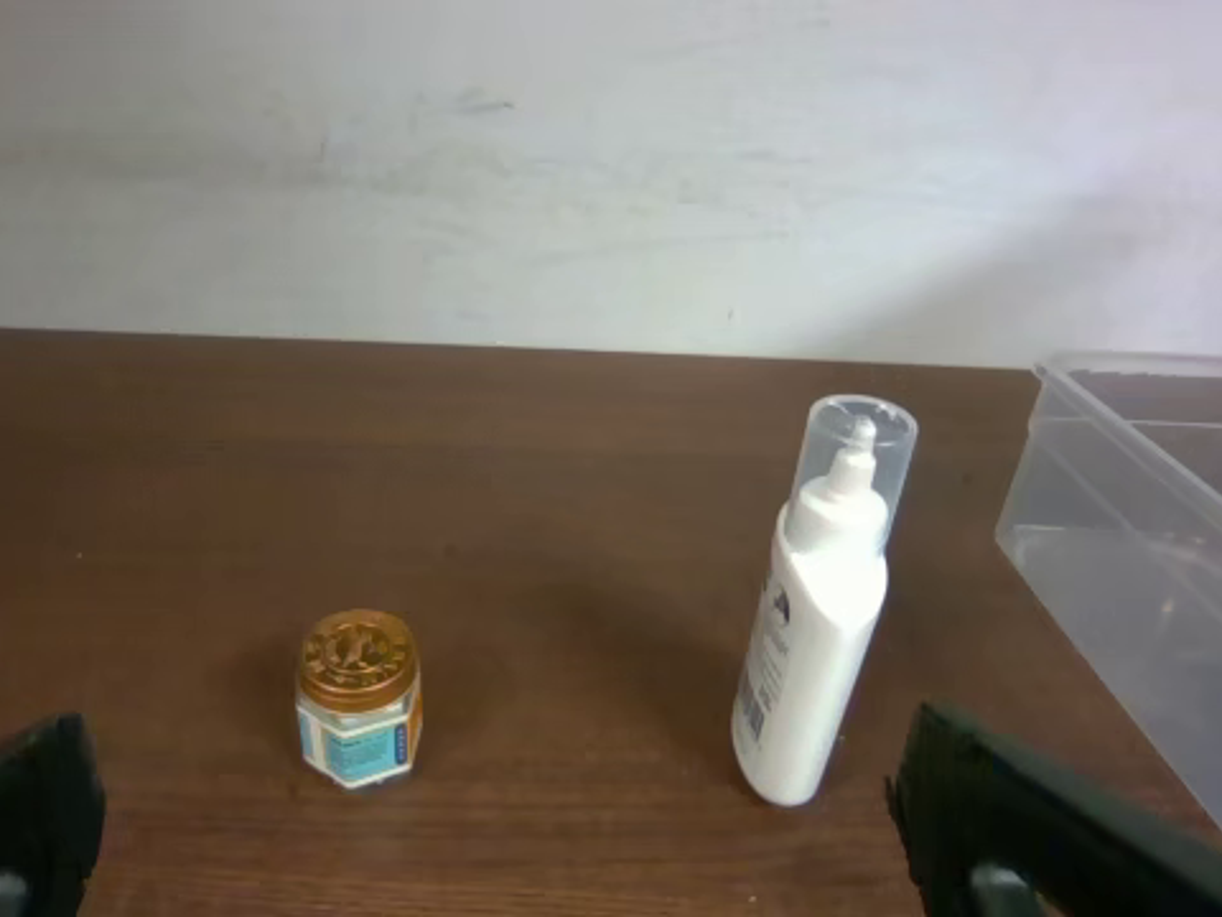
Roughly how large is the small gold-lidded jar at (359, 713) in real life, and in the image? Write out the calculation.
Real span ~ 5.9 cm
Edges: (353, 612), (364, 785)
Apparent span = sqrt((364 - 353)**2 + (785 - 612)**2) = 173 px
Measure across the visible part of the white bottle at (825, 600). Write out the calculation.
Real span ~ 3.3 cm
Edges: (765, 587), (876, 612)
Apparent span = sqrt((876 - 765)**2 + (612 - 587)**2) = 114 px
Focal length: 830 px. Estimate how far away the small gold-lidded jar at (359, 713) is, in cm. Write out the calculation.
Depth = focal length * real span / apparent span = 830 * 5.9 / 173 = 28.3 cm
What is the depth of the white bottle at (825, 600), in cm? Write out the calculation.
Depth = focal length * real span / apparent span = 830 * 3.3 / 114 = 24.0 cm
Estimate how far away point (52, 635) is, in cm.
35.3
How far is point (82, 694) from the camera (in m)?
0.325
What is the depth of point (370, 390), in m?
0.565
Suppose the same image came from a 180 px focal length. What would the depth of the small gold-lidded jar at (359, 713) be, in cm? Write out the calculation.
Depth = focal length * real span / apparent span = 180 * 5.9 / 173 = 6.1 cm
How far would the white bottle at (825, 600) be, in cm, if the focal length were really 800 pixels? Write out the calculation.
Depth = focal length * real span / apparent span = 800 * 3.3 / 114 = 23.2 cm
